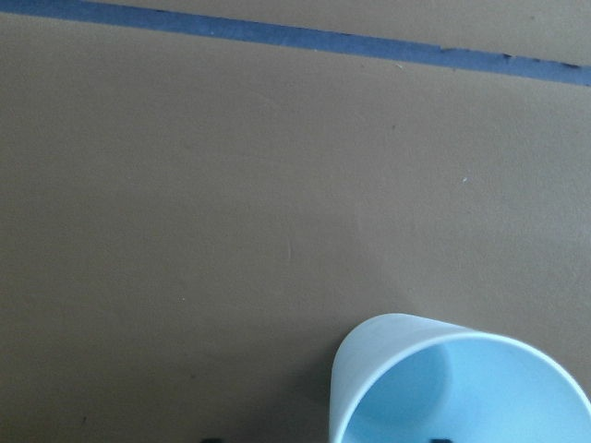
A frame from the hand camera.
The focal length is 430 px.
Can you tell how far point (152, 374) is from the camera? Use metres.
0.198
Let me know the depth of point (509, 178). Use metres.
0.205
what is distance of point (213, 199) to the camera
Use metres.
0.201
Determine whether point (423, 120) is positioned at a distance of less than 0.4 m from the camera.
yes
